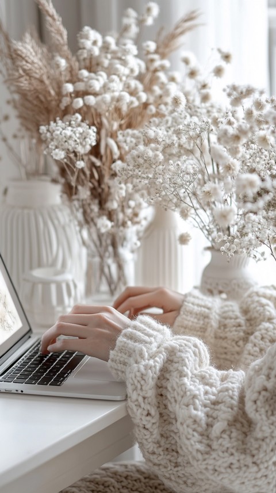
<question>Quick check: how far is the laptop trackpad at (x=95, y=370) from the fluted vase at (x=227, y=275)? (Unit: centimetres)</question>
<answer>That's roughly 40 cm.</answer>
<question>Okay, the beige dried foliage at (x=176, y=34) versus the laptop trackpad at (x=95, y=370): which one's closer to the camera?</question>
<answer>The laptop trackpad.</answer>
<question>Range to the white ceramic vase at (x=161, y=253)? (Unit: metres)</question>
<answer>That's 2.04 m.</answer>
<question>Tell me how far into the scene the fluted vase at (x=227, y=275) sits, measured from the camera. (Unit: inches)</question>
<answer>About 73 in.</answer>
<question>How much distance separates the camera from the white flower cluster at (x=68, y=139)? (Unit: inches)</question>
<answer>That's 70 in.</answer>
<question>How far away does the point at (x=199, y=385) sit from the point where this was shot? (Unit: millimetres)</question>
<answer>Approximately 1472 mm.</answer>
